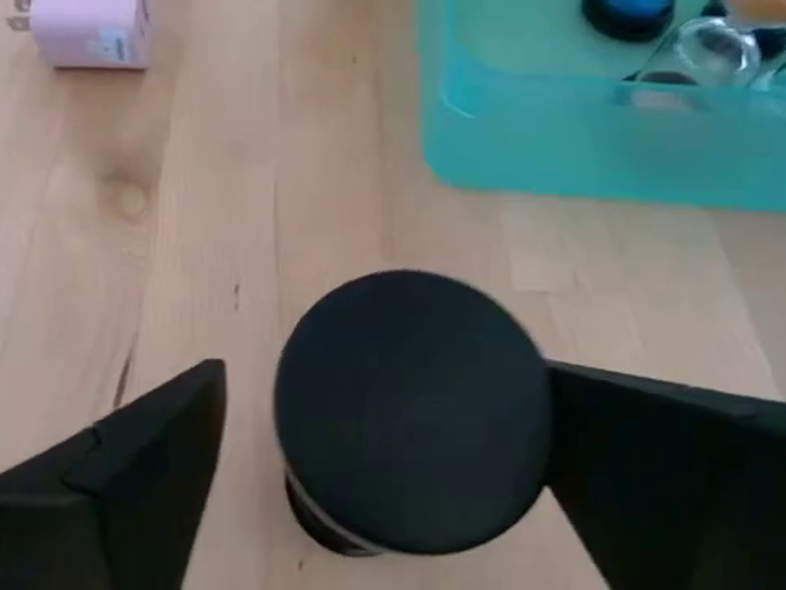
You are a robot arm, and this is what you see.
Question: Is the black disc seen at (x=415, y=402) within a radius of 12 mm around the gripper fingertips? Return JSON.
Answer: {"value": false}

